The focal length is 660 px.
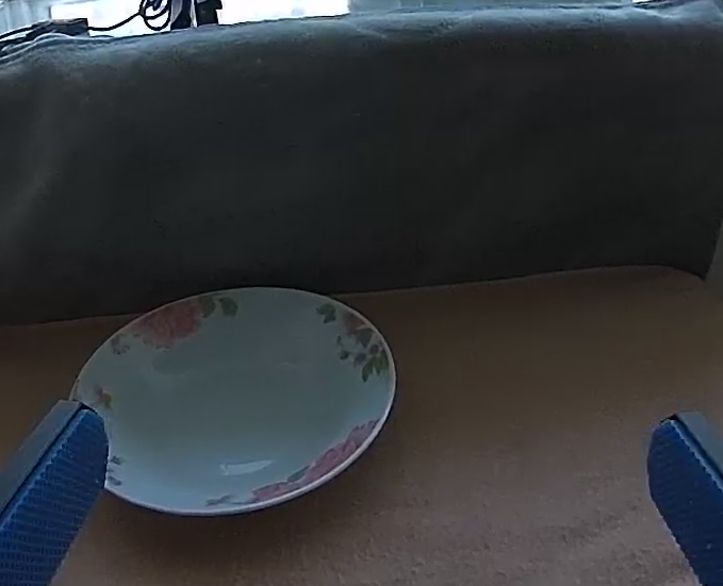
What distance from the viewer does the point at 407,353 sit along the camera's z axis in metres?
0.394

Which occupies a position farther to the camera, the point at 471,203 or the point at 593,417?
the point at 471,203

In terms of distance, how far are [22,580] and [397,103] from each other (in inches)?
12.89

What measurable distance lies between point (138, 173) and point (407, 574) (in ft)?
0.853

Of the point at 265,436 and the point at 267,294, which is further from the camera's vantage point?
the point at 267,294

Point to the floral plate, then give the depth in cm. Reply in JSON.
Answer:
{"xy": [236, 401], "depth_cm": 36.6}

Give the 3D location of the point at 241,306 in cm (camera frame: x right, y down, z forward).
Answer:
(-7.6, 0.9, 41.2)

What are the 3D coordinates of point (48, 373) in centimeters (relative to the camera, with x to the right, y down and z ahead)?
(-20.4, 5.7, 39.3)

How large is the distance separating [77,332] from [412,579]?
0.280 metres

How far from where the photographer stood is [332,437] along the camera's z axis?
326mm

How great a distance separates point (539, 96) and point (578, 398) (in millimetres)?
177

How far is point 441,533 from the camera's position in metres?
0.289

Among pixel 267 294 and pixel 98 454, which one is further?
pixel 267 294

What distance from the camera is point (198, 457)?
0.331 m

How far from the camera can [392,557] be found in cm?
28.0

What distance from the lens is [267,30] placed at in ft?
1.137

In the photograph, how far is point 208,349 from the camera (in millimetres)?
396

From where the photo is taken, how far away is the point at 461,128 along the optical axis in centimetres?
37.3
